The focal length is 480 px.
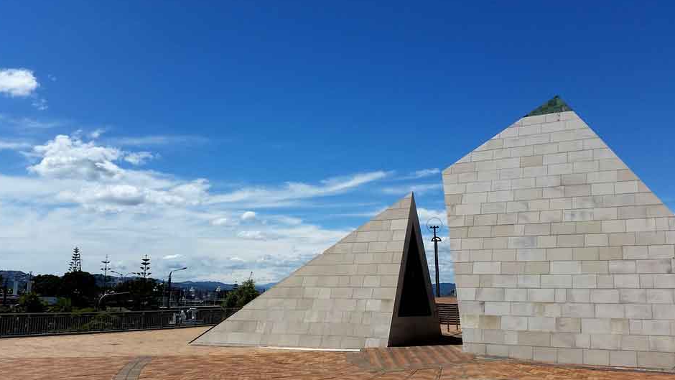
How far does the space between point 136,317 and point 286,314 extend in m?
12.5

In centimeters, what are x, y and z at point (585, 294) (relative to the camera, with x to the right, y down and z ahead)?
(827, 350, 1586)

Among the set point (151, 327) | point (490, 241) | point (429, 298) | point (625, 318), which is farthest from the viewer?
point (151, 327)

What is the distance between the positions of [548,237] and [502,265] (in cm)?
189

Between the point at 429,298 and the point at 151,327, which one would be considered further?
the point at 151,327

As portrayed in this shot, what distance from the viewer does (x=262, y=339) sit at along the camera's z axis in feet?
67.8

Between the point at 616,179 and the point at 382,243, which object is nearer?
the point at 616,179

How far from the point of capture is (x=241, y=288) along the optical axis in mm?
44694

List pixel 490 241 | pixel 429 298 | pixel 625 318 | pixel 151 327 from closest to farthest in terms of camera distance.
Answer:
pixel 625 318 → pixel 490 241 → pixel 429 298 → pixel 151 327

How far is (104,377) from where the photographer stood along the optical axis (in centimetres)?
1337

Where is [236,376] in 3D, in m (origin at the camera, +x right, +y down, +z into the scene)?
(-2.87, 5.30, 13.76)

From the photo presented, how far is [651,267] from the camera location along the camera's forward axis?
1526 centimetres

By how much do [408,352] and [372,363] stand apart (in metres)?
2.20

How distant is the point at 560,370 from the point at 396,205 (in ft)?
31.2

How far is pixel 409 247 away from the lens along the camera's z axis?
70.0ft

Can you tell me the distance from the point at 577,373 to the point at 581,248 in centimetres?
430

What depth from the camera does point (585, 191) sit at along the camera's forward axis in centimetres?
1689

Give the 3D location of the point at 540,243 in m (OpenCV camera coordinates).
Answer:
(7.26, 1.90, 17.06)

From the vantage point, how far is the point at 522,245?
17349 mm

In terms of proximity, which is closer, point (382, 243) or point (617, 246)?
point (617, 246)

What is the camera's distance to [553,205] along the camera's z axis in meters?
17.3

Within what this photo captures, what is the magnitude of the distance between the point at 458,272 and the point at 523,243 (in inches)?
101

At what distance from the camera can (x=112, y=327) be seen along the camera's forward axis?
27.5m
